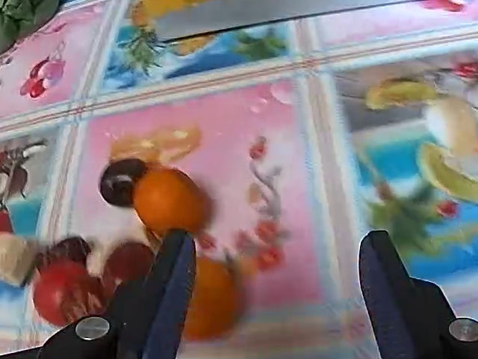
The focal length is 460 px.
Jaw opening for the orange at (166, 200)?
1.4 in
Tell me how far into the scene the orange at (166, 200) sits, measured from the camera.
7.3 in
